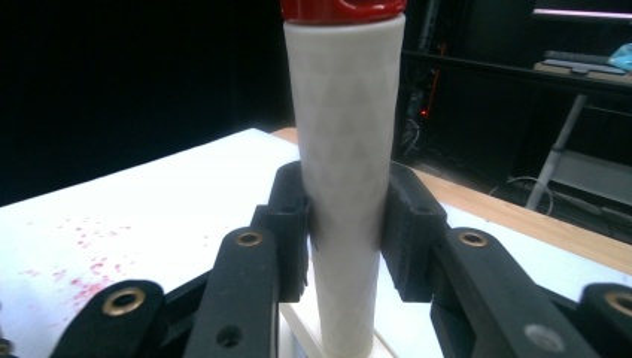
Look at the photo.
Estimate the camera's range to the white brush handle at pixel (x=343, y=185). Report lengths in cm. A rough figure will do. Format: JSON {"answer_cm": 8}
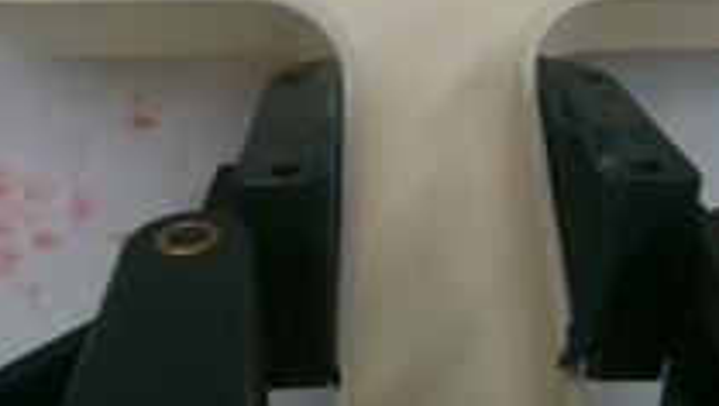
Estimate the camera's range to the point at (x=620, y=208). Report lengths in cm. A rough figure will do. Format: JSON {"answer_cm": 8}
